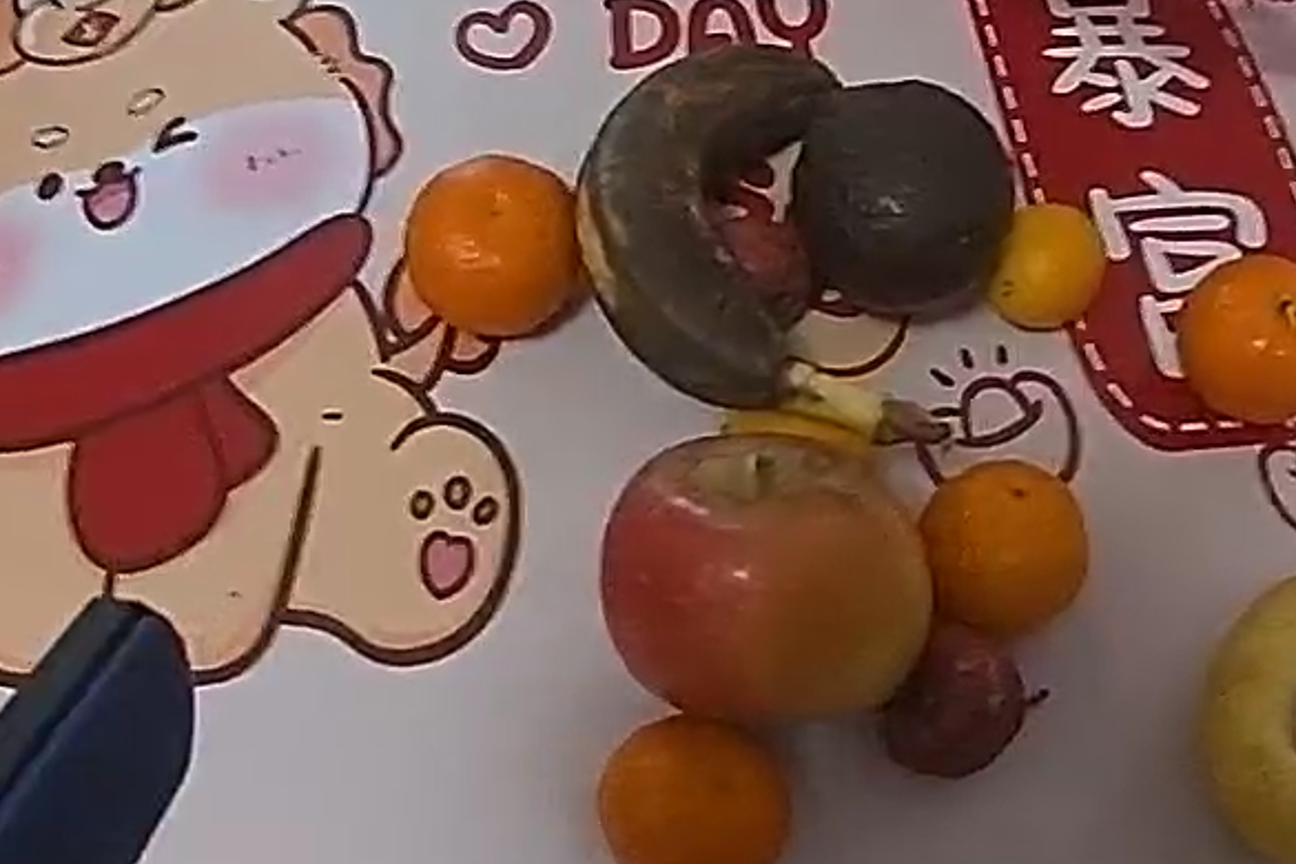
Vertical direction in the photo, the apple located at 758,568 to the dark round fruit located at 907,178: up.
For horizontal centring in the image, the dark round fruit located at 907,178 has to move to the left.
